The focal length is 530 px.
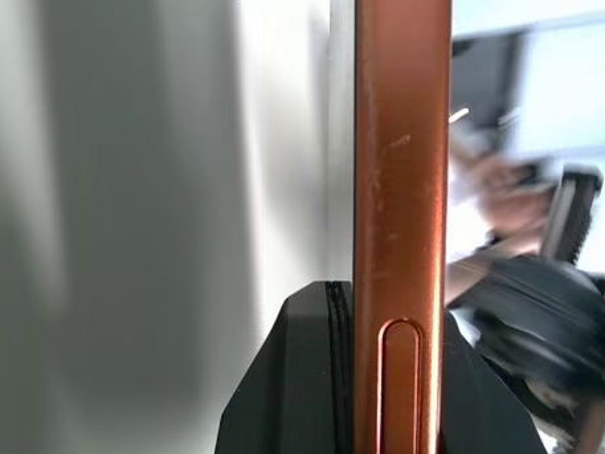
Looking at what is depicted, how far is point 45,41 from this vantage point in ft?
0.27

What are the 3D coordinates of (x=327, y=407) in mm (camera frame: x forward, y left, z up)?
(65, -3, -23)

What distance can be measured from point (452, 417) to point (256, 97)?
0.11m

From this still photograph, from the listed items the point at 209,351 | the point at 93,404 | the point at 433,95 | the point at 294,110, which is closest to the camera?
the point at 433,95

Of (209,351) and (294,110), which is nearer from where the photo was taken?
(209,351)

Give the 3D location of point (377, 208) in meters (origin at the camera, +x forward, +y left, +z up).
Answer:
(0.058, -0.008, 0.002)

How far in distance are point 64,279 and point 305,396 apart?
0.148ft

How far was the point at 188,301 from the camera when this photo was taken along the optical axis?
0.12 m

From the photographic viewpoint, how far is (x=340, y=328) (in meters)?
0.07

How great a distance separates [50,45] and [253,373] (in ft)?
0.20

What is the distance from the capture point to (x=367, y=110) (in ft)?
0.19

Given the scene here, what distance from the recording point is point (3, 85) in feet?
0.25

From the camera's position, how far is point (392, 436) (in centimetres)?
5.7

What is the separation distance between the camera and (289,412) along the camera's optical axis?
0.06 meters

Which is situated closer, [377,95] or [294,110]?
[377,95]

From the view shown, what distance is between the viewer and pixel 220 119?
0.14 m

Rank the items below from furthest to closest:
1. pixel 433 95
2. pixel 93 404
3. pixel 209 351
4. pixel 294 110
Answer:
pixel 294 110, pixel 209 351, pixel 93 404, pixel 433 95

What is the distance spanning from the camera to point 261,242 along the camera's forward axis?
158mm

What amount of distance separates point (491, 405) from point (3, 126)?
0.256ft

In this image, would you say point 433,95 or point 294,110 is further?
point 294,110

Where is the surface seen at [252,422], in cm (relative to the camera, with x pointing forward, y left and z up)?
(6.4, 0.6, -2.4)
